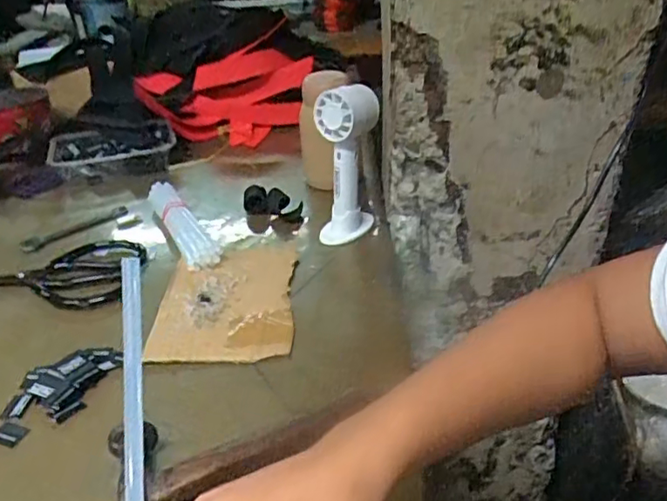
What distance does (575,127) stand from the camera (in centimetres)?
52.7

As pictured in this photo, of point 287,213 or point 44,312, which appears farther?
point 287,213

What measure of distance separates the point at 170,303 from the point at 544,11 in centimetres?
41.1

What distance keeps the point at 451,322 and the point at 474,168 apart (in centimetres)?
18.4

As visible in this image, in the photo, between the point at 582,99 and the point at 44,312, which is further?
the point at 44,312

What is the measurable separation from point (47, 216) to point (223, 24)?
1.799ft

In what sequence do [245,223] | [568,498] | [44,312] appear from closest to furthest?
[44,312] → [245,223] → [568,498]

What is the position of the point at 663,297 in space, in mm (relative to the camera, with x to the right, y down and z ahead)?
(181, 26, 325)

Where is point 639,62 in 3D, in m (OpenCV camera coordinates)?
(0.258, -0.158, 0.501)

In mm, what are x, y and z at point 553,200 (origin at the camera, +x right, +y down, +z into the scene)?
(209, -48, 566)

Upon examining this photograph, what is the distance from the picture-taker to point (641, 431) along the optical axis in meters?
0.73

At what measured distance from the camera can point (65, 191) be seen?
2.638 feet

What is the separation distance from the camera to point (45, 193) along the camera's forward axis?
800mm

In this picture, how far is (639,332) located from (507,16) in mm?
265

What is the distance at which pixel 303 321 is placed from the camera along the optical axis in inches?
21.54

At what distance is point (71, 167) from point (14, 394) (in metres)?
0.42

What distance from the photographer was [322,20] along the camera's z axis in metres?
1.45

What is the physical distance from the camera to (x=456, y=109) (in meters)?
0.52

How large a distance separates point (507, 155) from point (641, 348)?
0.737 ft

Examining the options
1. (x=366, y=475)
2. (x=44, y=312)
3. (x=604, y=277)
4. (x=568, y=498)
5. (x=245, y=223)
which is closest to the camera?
(x=366, y=475)

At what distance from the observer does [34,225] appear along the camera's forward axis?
2.487ft

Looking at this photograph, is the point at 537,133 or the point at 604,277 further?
the point at 537,133

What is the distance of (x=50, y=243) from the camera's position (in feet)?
2.30
